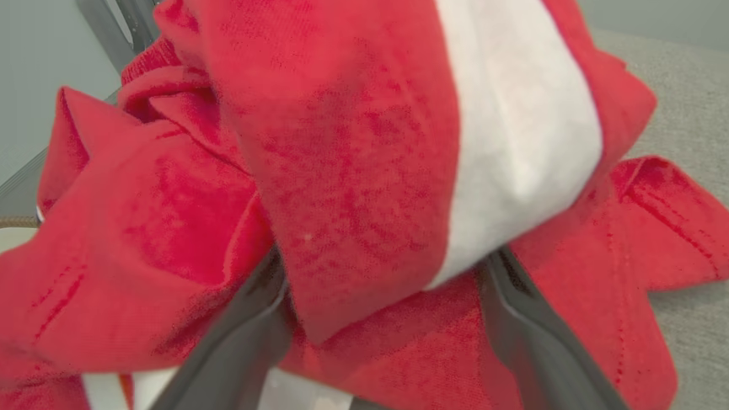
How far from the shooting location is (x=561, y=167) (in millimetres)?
82

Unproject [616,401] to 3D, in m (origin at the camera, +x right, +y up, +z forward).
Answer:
(0.039, -0.030, 0.060)

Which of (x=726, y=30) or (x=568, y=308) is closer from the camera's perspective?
(x=568, y=308)

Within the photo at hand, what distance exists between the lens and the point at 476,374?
0.096 metres

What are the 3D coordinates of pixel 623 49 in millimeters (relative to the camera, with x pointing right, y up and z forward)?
(160, 97, 250)

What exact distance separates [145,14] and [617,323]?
2.784 ft

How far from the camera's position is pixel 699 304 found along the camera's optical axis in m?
0.133

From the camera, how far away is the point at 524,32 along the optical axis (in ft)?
0.280

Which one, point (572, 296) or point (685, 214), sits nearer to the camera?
point (572, 296)

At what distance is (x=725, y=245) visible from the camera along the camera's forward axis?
0.393ft

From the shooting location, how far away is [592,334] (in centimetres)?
9.9

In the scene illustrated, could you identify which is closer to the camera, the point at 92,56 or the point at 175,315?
the point at 175,315

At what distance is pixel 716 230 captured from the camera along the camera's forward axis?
0.122 metres

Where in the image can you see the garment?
(343,98)

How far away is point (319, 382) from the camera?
0.102 m

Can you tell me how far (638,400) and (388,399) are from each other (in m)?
0.062

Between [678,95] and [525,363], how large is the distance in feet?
0.708
